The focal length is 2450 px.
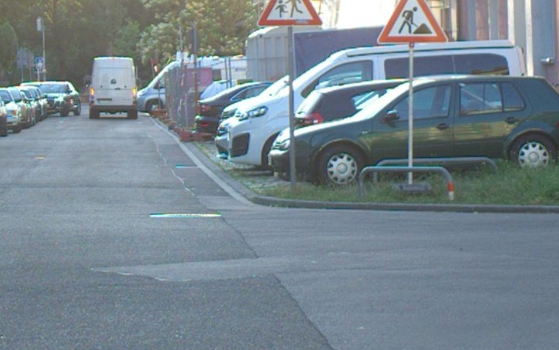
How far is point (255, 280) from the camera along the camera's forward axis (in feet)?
60.3

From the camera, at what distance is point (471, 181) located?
1224 inches

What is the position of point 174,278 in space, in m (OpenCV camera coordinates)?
(-0.79, 0.78, 18.44)

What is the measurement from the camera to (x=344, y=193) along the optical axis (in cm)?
3030

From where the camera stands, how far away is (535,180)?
30.6 m

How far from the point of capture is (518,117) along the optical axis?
32.1 metres

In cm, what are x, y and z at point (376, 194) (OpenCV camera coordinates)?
(119, 23, 3015)

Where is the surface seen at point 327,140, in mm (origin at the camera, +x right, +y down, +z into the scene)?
(624, -445, 31880)

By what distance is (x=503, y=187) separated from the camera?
97.1ft

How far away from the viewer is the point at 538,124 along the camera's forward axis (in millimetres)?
32064

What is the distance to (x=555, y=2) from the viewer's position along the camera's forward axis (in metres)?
48.9

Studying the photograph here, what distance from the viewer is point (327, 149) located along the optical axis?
31.8m
